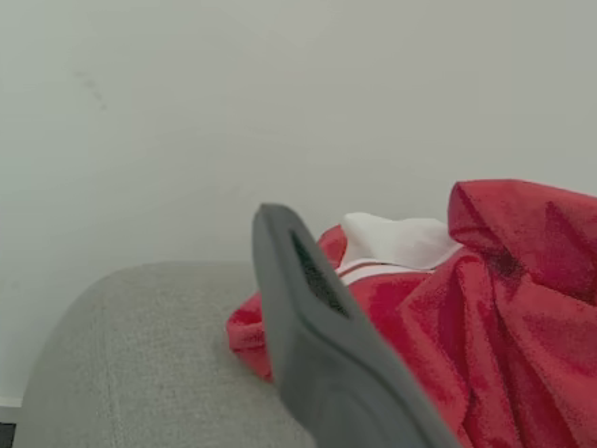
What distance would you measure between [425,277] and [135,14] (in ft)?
1.084

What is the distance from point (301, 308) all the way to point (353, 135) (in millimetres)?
586

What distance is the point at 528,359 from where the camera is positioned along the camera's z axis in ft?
1.067

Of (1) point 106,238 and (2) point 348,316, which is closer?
(2) point 348,316

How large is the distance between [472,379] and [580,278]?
67 millimetres

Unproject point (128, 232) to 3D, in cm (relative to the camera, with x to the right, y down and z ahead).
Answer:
(-16.6, 0.9, 63.2)

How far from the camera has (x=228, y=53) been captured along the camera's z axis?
23.00 inches

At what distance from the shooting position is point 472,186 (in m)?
0.358

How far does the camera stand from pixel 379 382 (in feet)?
0.259

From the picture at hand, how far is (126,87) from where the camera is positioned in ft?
1.857

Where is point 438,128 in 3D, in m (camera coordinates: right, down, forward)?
(0.130, -0.094, 0.688)

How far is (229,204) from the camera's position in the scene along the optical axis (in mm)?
654

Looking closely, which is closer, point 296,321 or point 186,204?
point 296,321

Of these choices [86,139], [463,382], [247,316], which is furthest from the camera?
[86,139]

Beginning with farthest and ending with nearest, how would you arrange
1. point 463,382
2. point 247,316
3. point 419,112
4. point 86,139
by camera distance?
1. point 419,112
2. point 86,139
3. point 247,316
4. point 463,382

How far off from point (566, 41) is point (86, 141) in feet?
1.519

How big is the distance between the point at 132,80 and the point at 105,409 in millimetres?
304

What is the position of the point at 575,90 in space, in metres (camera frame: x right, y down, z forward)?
(0.263, -0.132, 0.717)

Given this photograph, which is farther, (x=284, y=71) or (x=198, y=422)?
(x=284, y=71)

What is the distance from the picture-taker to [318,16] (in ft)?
1.955

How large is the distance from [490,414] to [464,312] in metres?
0.047

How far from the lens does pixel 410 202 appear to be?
719 millimetres

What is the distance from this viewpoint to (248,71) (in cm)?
59.8
